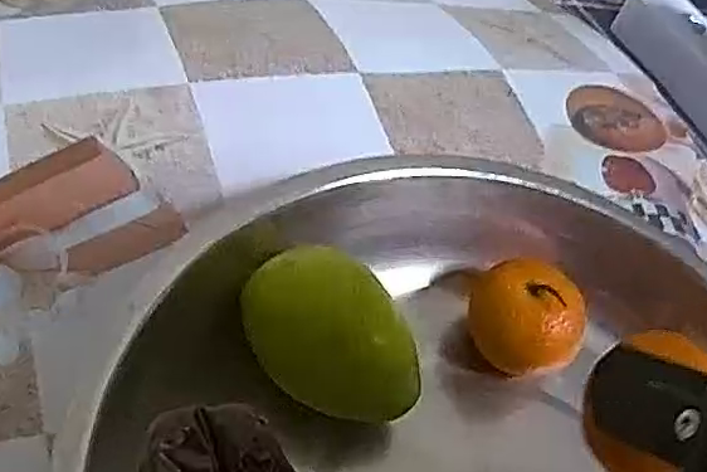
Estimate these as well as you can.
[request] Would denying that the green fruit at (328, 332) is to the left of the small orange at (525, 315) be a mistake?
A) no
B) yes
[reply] B
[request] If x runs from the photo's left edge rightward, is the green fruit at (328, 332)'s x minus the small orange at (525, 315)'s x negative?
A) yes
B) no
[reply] A
